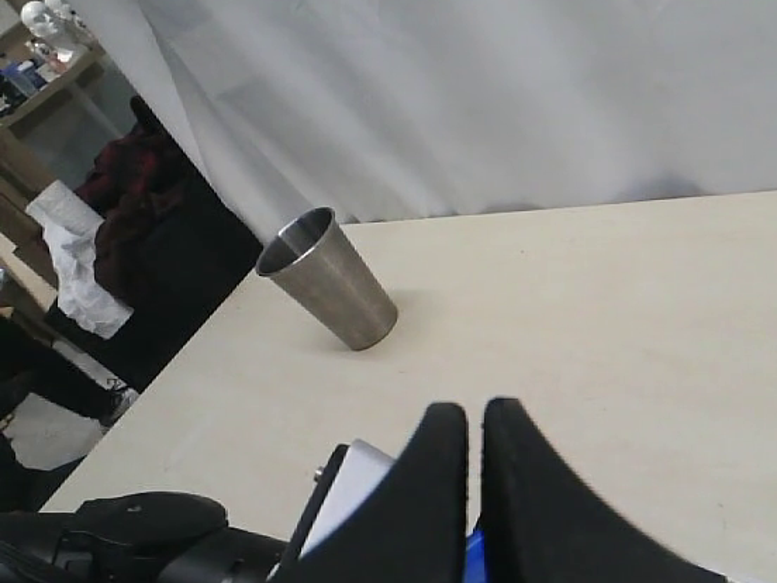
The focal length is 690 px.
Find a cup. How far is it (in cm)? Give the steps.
Location: (311, 259)
Opposite edges: (282, 229), (390, 328)
Size in pixels = sqrt((390 - 282)^2 + (328 - 229)^2) = 147 px
Actual size ≈ 14.1 cm
Distance from the camera = focal length * actual size / size in pixels = 690 * 14.1 / 147 = 66.2 cm
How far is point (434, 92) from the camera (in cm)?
64.4
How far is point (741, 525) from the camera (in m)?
0.36
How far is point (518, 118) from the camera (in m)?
0.62
